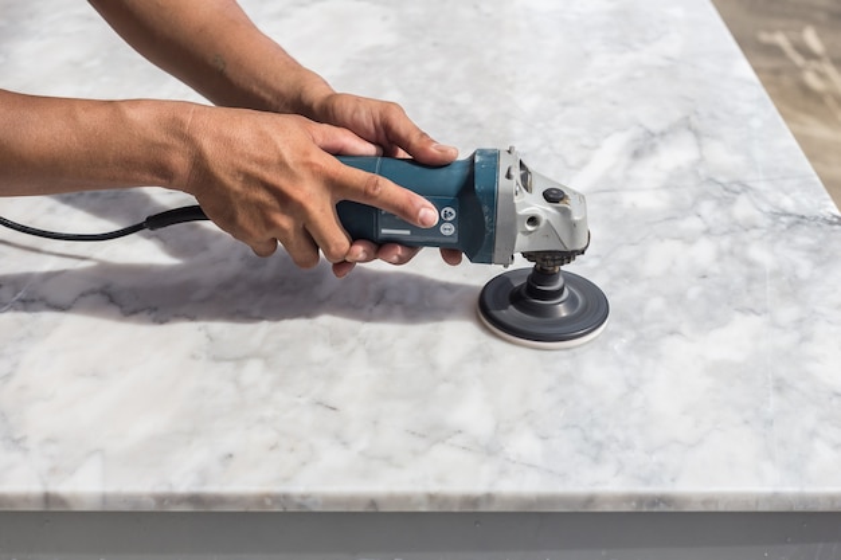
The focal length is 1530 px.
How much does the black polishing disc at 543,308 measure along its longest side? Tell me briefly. I'd put the black polishing disc at 543,308 at 10.1 cm.
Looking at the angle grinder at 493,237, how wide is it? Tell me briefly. I'd say 11.6 cm.
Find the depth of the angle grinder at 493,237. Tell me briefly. Estimated at 112.8 cm.
